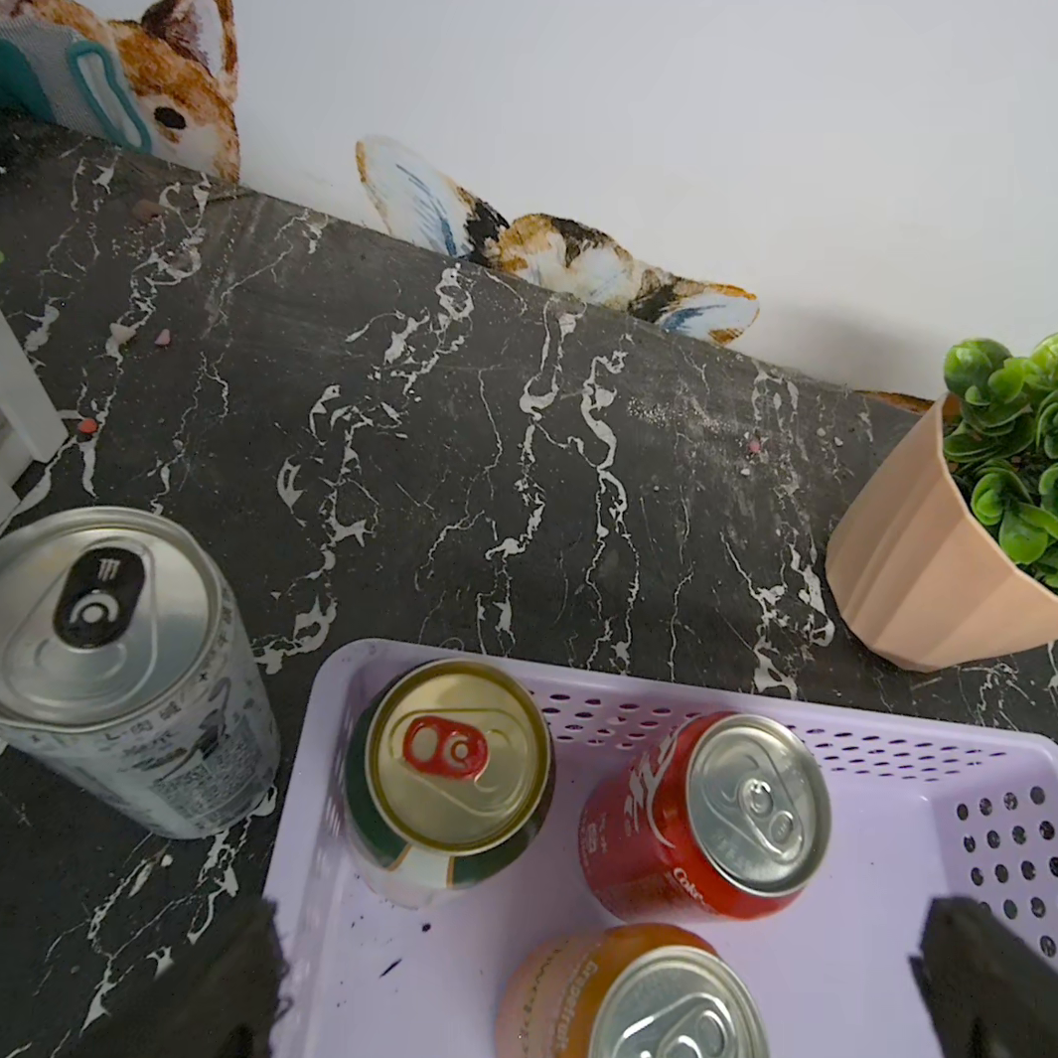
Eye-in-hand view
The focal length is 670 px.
- Is the width of the gold-topped can at 450,746 under 5 cm?
A. Yes B. No
- B. No
- Tell me: right or left, which way does the silver can at 99,663 have to move to be centred across the width of the photo?
A. right B. left
- A. right
- Which direction, right or left, would a robot push the orange can at 629,1031 to get it to the silver can at 99,663?
A. left B. right
- A. left
- So if the orange can at 629,1031 were to go to where the gold-topped can at 450,746 is, what's that move in the camera's left/right, up/down and forward/back?
A. left 5.3 cm / down 6.9 cm / forward 1.7 cm B. right 5.3 cm / up 6.9 cm / forward 1.7 cm C. left 5.3 cm / up 6.9 cm / forward 1.7 cm D. right 5.3 cm / down 6.9 cm / forward 1.7 cm
- C. left 5.3 cm / up 6.9 cm / forward 1.7 cm
- quick one: in the image, would the orange can at 629,1031 go down or up to get to the silver can at 99,663?
A. up B. down
- A. up
